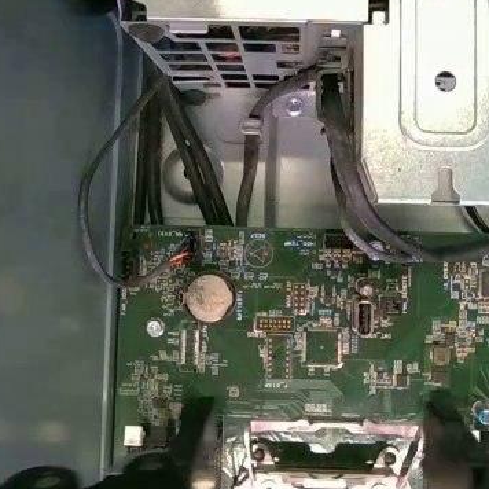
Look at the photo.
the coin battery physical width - 21 millimetres
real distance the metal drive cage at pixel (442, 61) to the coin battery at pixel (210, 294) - 134 millimetres
